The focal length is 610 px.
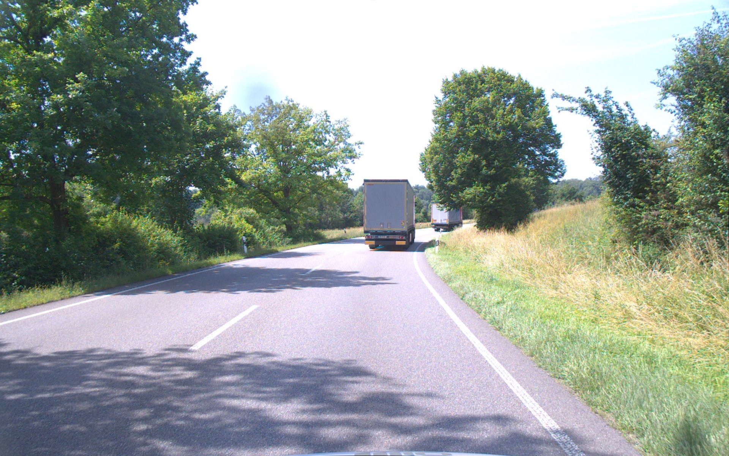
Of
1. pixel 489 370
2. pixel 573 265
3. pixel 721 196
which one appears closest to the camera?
pixel 489 370

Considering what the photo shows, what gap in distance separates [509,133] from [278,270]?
29.8m

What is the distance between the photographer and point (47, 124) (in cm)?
1490

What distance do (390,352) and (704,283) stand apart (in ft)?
14.3

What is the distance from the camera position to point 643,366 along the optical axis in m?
5.79

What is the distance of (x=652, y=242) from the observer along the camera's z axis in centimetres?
1415

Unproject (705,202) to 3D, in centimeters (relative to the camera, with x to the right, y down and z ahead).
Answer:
(682, -42, 1250)

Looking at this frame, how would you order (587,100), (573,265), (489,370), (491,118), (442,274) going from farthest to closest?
(491,118) → (442,274) → (573,265) → (587,100) → (489,370)

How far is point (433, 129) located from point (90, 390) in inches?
1609

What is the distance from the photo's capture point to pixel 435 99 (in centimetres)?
4504

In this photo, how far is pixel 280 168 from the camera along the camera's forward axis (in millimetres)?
48401

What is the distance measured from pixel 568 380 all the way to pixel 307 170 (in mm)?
46245

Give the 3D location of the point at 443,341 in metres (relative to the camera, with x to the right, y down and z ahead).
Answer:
(0.99, 1.52, 8.34)

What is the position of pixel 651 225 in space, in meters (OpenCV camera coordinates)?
(6.62, 0.03, 14.42)

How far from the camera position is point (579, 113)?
15.2 meters

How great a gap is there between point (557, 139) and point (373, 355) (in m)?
39.6

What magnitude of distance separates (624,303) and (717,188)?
3389 mm

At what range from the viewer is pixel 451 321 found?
10.0 m

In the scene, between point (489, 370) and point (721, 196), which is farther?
point (721, 196)

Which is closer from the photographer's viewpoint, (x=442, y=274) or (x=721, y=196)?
(x=721, y=196)

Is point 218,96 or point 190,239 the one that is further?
point 218,96

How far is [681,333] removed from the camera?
24.8 feet

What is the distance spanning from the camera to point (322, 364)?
268 inches
